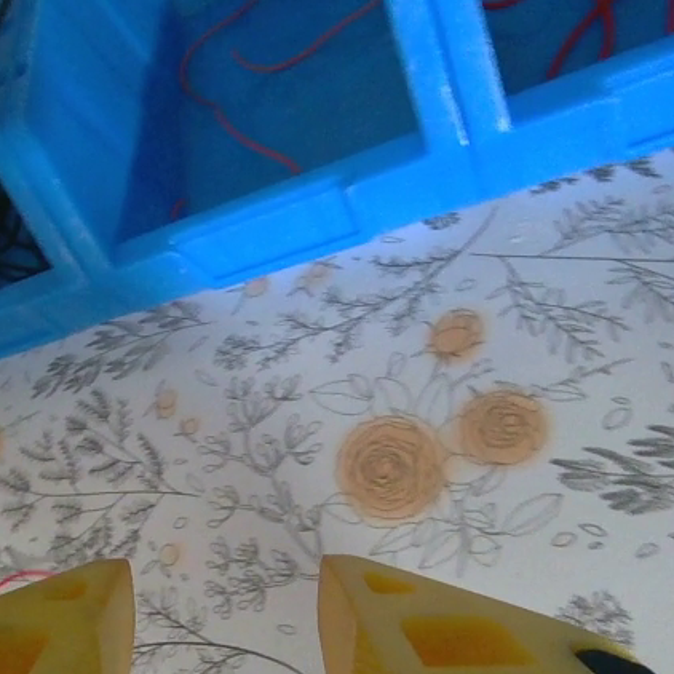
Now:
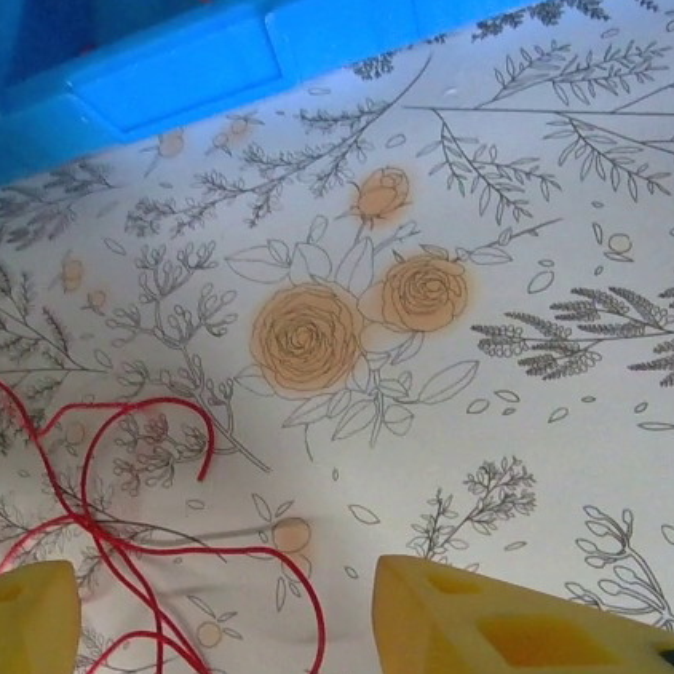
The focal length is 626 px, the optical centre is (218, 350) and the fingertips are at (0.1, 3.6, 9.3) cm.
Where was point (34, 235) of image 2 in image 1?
[130, 366]
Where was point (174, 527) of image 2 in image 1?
[266, 652]
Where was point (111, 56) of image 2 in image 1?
[209, 220]
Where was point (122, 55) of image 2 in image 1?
[219, 219]
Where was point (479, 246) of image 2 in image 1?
[553, 383]
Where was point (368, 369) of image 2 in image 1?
[451, 500]
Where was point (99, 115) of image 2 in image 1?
[196, 267]
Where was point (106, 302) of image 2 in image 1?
[197, 430]
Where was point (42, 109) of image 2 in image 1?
[147, 263]
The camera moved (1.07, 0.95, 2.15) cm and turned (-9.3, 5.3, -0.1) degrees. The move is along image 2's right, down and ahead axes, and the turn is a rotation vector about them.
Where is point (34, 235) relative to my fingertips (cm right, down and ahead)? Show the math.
In image 1: (130, 366)
Lens distortion: small
Without the rotation = (130, 366) rotated by (9.3, -5.3, 0.1) degrees = (69, 263)
Disparity in x = 69 - 34 = 35 px
Pixels from centre = 69 - 218 = -149 px
Depth = (focal length × move right - pixels from centre × move ahead) / disparity = (626 × 1.07 - (-149) × 2.15) / 35 = (669.82 - (-320.35)) / 35 = 990.17 / 35 = 28.3 cm
Right of the camera = (x - centre x) × depth / focal length = (34 - 218) × 28.3 / 626 = -8.3 cm
Down from the camera = (y - centre y) × depth / focal length = (235 - 350) × 28.3 / 626 = -5.2 cm
From the fingertips = (right, down, depth) - fingertips = (-8.3, -5.2, 28.3) - (0.1, 3.6, 9.3) = (-8.4, -8.8, 19.0) cm
Between the fingers? no
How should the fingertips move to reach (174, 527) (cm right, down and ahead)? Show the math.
In image 1: (266, 652)
Lens distortion: small
Without the rotation = (266, 652) rotated by (9.3, -5.3, 0.1) degrees = (206, 534)
Disparity in x = 206 - 174 = 32 px
Pixels from centre = 206 - 218 = -12 px
Depth = (focal length × move right - pixels from centre × move ahead) / disparity = (626 × 1.07 - (-12) × 2.15) / 32 = (669.82 - (-25.8)) / 32 = 695.62 / 32 = 21.7 cm
Right of the camera = (x - centre x) × depth / focal length = (174 - 218) × 21.7 / 626 = -1.5 cm
Down from the camera = (y - centre y) × depth / focal length = (527 - 350) × 21.7 / 626 = 6.1 cm
From the fingertips = (right, down, depth) - fingertips = (-1.5, 6.1, 21.7) - (0.1, 3.6, 9.3) = (-1.6, 2.5, 12.4) cm
Between the fingers? no
